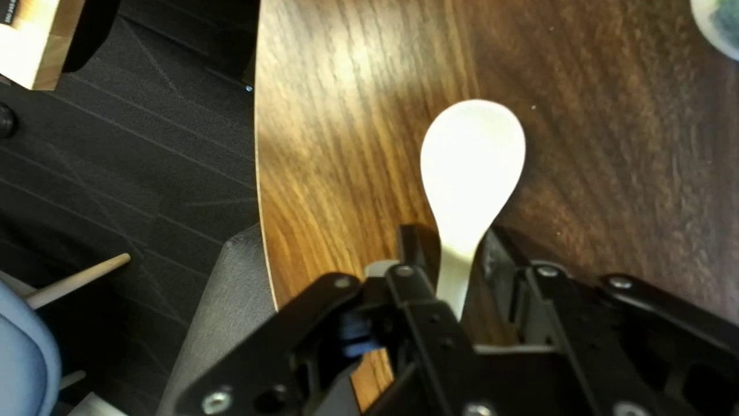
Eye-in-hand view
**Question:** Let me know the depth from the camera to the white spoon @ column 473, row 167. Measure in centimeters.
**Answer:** About 16.0 cm from the camera.

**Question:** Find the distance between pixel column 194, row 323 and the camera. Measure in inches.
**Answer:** Looks like 40.9 in.

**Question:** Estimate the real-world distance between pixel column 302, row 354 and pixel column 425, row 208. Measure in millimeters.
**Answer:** Best guess: 94 mm.

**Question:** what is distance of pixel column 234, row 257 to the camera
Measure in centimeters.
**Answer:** Its depth is about 95.9 cm.

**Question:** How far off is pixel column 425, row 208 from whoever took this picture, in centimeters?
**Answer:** I'd say 17.4 cm.

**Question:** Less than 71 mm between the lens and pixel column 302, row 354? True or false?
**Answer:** False

